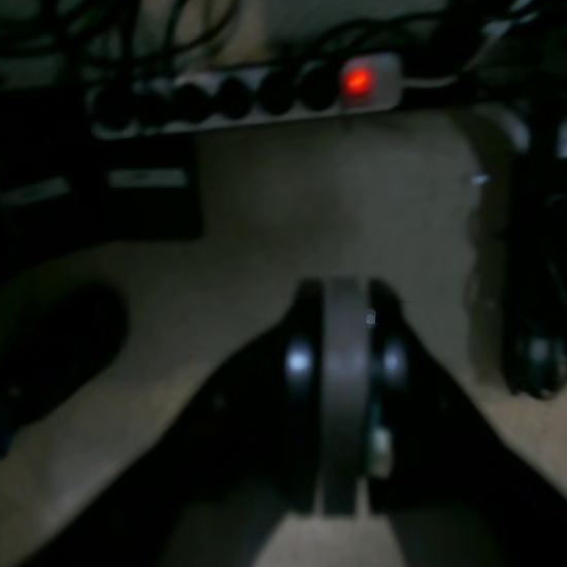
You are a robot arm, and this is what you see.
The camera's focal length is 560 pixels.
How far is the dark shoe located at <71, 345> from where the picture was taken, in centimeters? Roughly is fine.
The camera is 63cm from the dark shoe located at <71, 345>.

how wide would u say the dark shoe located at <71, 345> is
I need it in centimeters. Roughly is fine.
That'd be about 9cm.

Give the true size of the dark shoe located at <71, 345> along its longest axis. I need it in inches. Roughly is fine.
About 7in, I think.

